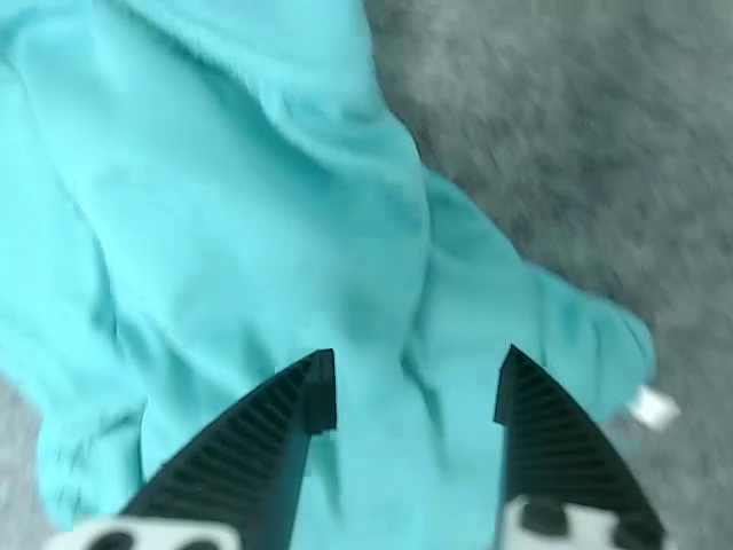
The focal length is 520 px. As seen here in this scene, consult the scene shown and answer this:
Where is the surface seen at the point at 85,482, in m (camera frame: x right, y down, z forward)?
(-0.109, 0.081, 0.203)

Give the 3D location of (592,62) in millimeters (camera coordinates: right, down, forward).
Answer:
(71, -67, 162)

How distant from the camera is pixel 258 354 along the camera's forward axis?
159 mm

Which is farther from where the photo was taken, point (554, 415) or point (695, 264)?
point (695, 264)

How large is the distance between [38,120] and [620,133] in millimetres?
190

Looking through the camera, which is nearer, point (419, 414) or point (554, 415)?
point (554, 415)

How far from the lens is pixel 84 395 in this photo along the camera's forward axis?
0.642ft

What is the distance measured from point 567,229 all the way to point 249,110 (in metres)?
0.109

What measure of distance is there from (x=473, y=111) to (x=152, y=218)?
0.352 ft

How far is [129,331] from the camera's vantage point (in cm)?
18.3

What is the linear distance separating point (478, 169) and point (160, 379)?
0.129 m

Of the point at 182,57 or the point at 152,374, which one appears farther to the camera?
the point at 152,374

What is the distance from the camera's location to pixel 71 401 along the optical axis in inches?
7.74

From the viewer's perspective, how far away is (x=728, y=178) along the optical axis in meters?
0.165

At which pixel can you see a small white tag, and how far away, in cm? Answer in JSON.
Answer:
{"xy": [653, 406], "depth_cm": 16.8}

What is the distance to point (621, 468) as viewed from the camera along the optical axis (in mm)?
86

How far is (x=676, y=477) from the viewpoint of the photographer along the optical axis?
186mm

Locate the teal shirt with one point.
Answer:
(230, 206)

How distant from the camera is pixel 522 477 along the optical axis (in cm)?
8.6
